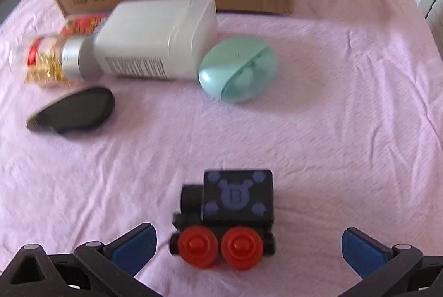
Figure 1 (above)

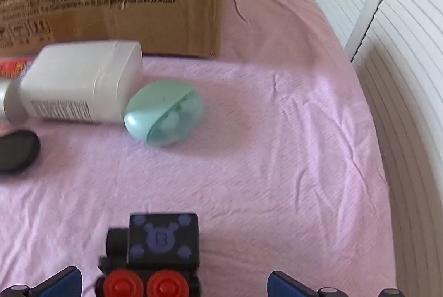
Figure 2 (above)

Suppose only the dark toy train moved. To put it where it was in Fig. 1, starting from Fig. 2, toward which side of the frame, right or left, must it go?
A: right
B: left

A

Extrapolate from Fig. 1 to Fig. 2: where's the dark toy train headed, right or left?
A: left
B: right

A

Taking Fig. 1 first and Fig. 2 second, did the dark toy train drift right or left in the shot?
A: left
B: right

A

